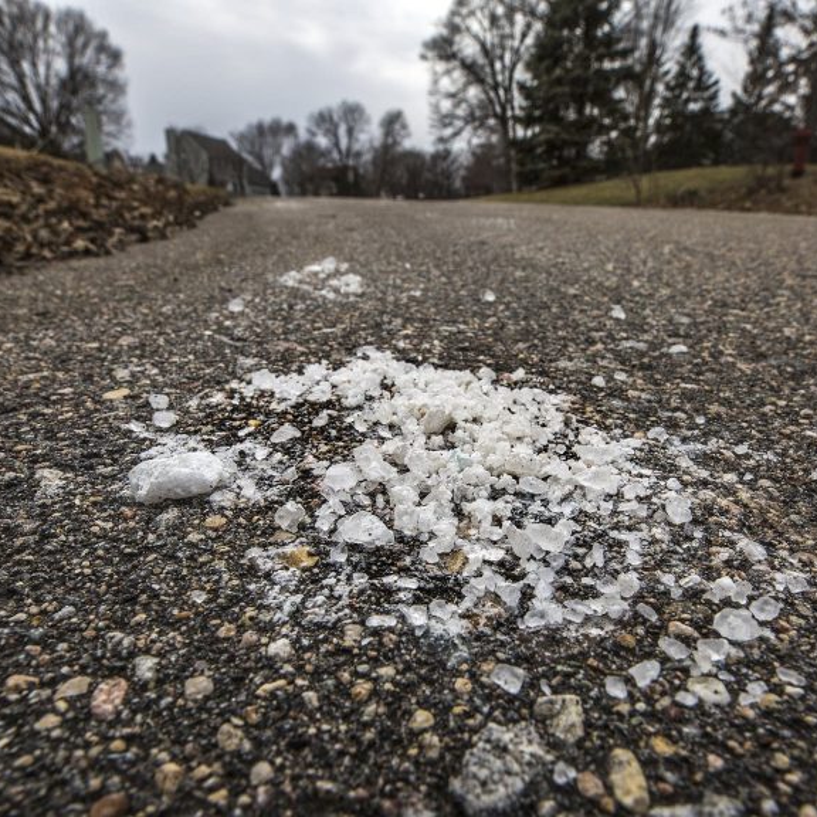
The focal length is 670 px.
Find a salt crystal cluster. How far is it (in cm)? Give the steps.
Pixel: (465, 507)
Edge pixels: (141, 430), (803, 587)
Size in pixels = √((803 - 141)² + (587 - 430)²) = 680 px
True size ≈ 22.0 cm
Depth = focal length · true size / size in pixels = 670 · 22.0 / 680 = 21.7 cm
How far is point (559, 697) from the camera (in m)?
0.193
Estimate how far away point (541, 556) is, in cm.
20.8
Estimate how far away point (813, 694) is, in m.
0.193
